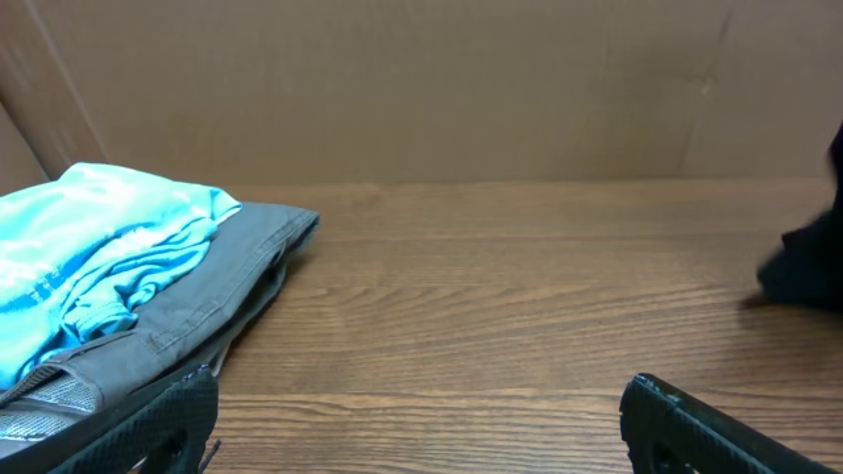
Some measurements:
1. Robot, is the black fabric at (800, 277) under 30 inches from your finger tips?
yes
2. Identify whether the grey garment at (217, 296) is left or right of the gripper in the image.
left
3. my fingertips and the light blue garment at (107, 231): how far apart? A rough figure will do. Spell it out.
twelve inches
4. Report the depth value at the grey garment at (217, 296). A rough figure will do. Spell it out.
twelve inches
